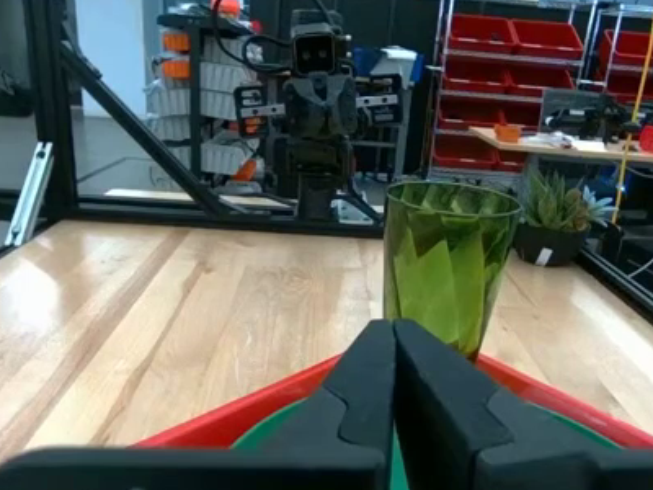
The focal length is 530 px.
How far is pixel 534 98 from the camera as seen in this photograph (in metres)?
3.61

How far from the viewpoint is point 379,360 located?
3.25 inches

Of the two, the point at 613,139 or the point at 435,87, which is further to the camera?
the point at 435,87

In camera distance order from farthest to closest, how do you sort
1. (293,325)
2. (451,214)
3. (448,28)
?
(448,28)
(293,325)
(451,214)

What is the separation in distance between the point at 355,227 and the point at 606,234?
345 millimetres

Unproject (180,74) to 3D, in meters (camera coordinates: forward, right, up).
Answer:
(2.542, -0.702, 0.821)

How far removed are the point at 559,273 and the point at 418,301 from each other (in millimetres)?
404

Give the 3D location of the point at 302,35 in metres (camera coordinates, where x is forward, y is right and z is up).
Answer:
(0.568, -0.025, 0.226)

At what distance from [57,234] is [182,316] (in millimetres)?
293

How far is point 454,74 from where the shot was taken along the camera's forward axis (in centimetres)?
367.6

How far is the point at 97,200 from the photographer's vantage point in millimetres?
772

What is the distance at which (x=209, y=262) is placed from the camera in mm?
628

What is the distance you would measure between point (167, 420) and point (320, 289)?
249 mm

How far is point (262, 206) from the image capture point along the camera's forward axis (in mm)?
789

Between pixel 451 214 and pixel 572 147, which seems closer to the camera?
pixel 451 214

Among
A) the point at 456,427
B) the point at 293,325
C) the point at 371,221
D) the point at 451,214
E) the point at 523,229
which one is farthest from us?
the point at 371,221

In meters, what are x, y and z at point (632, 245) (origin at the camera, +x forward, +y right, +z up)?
(2.909, 1.726, -0.005)

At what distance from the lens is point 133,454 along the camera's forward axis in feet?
0.11

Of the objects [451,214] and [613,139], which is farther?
[613,139]

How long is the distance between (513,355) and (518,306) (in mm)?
110

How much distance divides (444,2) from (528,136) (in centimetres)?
159.9

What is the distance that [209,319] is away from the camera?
0.50 m

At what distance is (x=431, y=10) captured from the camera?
3.67m
